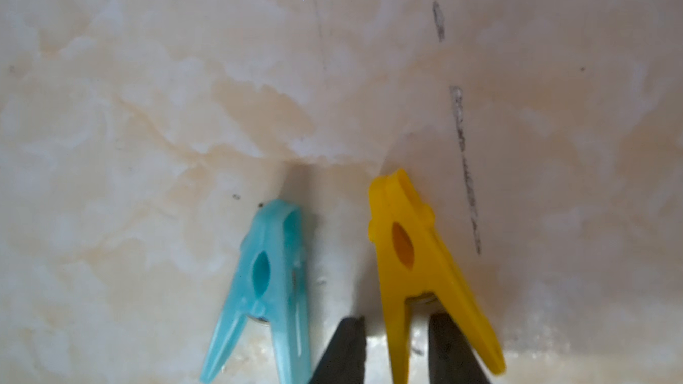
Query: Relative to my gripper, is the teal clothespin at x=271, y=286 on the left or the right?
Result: Left
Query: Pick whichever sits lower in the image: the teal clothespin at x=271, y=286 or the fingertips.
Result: The fingertips
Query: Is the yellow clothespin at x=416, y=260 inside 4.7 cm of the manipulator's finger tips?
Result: Yes
